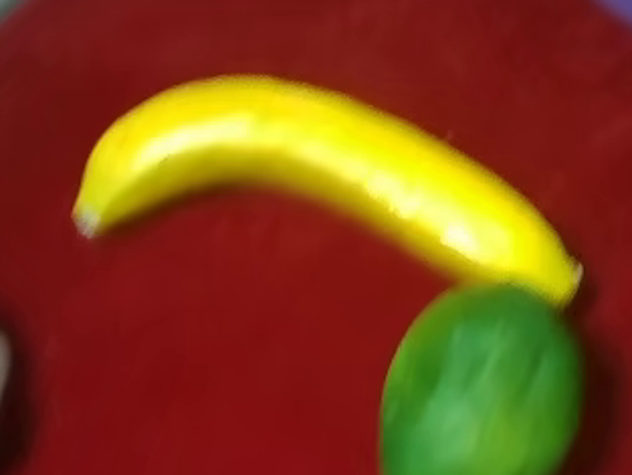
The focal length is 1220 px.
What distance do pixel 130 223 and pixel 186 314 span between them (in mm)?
46

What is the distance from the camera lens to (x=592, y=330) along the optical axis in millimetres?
412

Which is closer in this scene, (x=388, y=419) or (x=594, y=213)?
(x=388, y=419)

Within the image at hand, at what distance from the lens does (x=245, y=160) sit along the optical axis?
0.44 meters

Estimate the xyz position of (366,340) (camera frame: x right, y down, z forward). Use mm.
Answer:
(18, 36, 425)

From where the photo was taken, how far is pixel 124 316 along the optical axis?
44.6cm

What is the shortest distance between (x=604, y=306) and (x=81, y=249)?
0.634 ft

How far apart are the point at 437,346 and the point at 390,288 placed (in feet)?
0.26

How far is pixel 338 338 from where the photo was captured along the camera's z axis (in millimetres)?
427

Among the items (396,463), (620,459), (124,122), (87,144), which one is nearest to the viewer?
(396,463)

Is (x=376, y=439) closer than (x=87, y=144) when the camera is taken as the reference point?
Yes

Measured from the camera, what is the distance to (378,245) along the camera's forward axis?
1.452ft

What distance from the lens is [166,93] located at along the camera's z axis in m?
0.46

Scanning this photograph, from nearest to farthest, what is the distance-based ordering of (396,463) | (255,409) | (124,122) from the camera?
1. (396,463)
2. (255,409)
3. (124,122)

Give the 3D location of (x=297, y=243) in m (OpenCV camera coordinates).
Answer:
(-0.007, 0.002, 0.449)

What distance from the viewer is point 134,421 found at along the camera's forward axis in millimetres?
424

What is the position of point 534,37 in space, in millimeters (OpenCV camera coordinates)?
(83, -76, 476)

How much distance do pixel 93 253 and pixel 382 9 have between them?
150 mm

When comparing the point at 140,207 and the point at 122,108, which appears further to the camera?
the point at 122,108

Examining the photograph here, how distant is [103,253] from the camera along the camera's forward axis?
461 mm

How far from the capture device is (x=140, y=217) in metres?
0.47

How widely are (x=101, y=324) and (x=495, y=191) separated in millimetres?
149

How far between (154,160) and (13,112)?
8.9cm
